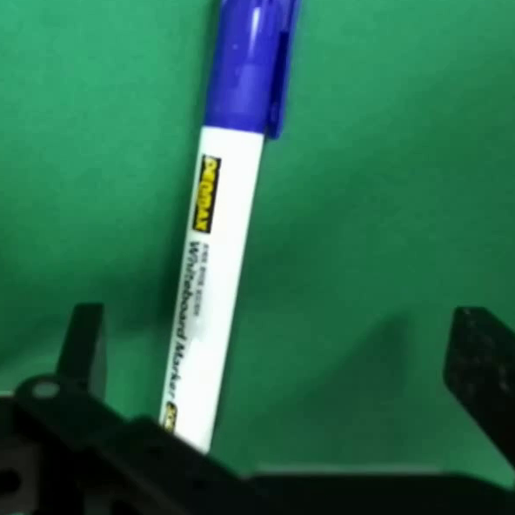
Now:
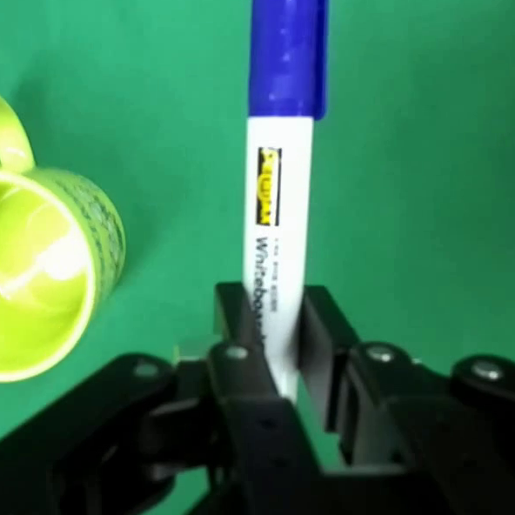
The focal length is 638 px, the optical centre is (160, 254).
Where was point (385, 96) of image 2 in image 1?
[514, 188]
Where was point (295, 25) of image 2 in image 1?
moved
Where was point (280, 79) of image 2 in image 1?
moved
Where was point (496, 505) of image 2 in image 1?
on the gripper
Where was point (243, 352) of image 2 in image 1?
on the gripper
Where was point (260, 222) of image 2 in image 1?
moved
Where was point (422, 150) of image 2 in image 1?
out of view
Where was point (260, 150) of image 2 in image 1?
moved
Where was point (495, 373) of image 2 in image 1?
on the gripper
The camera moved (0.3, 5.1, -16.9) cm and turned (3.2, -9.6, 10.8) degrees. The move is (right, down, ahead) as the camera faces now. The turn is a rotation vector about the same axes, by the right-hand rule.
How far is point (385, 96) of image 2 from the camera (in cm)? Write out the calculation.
Match in image 1: (514, 188)
Lens distortion: small
Without the rotation = (514, 188) rotated by (-3.2, 9.6, -10.8) degrees = (647, 135)
Shift in x = 647 − 385 = 262 px
Pixels from centre = 647 − 160 = 487 px
Depth = (focal length × move right − pixels from centre × move ahead) ÷ shift = (638 × 0.3 − 487 × (-16.9)) ÷ 262 = (191.4 − (-8230.3)) ÷ 262 = 8421.7 ÷ 262 = 32.1 cm
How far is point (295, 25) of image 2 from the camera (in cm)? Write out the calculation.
Match in image 1: it moved, so can't triangulate
Depth ≈ 14.7 cm
